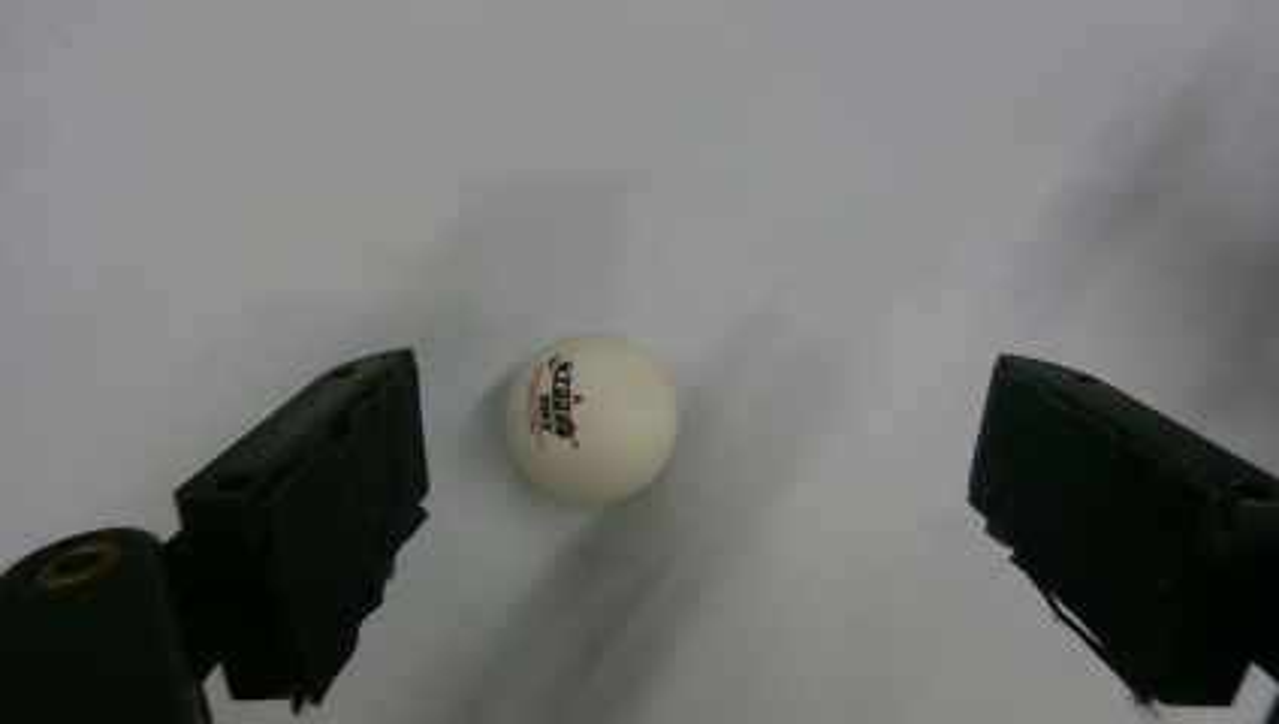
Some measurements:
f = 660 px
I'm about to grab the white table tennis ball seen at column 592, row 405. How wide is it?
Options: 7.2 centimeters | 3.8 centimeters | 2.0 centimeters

3.8 centimeters

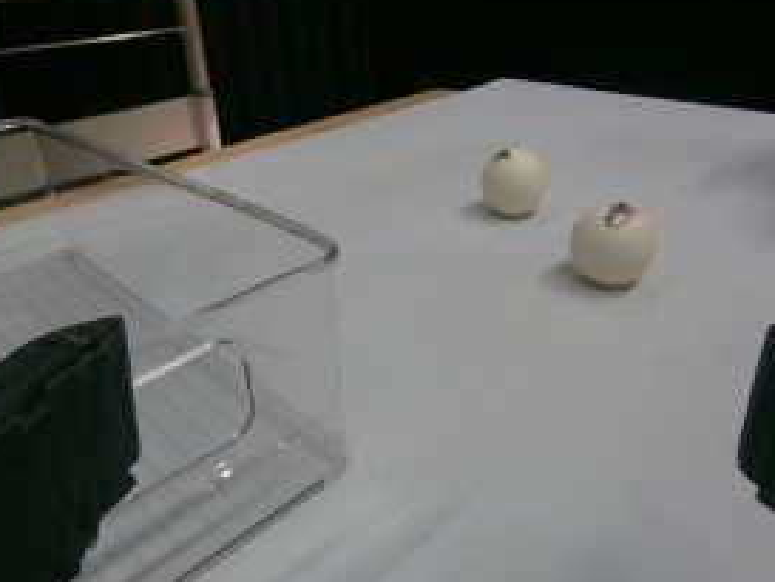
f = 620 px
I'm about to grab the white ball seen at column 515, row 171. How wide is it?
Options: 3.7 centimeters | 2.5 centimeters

3.7 centimeters

